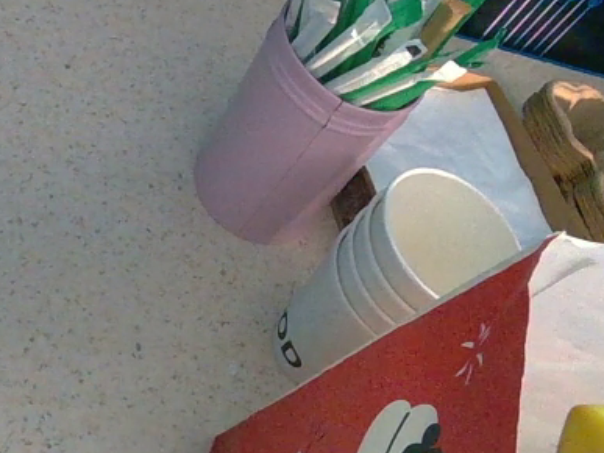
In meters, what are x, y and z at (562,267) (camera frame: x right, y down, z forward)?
(0.078, 0.012, 0.190)

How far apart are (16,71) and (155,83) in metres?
0.110

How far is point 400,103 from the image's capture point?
353 millimetres

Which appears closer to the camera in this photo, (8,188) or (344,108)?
(344,108)

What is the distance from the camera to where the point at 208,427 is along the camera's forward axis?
372mm

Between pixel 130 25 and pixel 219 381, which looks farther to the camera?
pixel 130 25

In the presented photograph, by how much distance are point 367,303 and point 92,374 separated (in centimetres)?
16.9

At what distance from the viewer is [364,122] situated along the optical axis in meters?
0.355

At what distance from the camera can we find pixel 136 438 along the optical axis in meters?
0.348

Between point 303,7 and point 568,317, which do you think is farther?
point 303,7

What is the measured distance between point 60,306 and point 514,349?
290mm

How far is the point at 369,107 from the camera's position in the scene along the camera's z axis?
13.88 inches

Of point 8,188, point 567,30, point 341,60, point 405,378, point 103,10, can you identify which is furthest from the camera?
point 567,30

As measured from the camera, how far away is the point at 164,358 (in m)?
0.380

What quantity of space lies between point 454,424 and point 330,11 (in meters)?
0.204

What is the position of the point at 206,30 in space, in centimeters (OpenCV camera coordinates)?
(-8.9, -18.4, 56.1)

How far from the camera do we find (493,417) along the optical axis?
0.502ft

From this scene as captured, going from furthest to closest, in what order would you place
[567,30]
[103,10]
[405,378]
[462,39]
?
1. [567,30]
2. [462,39]
3. [103,10]
4. [405,378]

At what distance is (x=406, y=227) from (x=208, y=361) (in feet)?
0.504

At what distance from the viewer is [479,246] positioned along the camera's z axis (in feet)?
1.139

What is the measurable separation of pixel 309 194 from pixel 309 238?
0.263ft

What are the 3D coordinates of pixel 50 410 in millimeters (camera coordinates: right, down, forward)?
(-142, 104, 333)

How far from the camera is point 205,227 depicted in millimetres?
447
